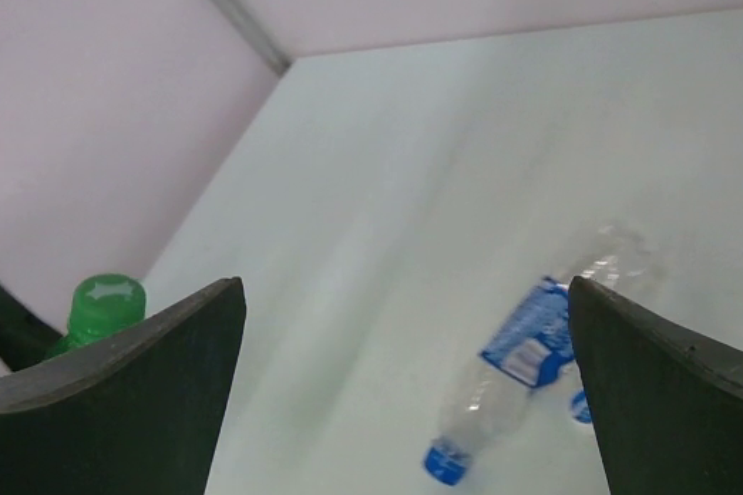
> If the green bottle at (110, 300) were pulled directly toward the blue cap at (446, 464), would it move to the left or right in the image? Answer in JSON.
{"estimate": "right"}
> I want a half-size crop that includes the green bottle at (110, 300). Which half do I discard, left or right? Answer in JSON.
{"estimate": "right"}
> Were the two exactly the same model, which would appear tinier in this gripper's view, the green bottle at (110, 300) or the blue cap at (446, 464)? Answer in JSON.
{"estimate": "the blue cap"}
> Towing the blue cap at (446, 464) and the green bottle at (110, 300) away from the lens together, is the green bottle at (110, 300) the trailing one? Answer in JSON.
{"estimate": "yes"}
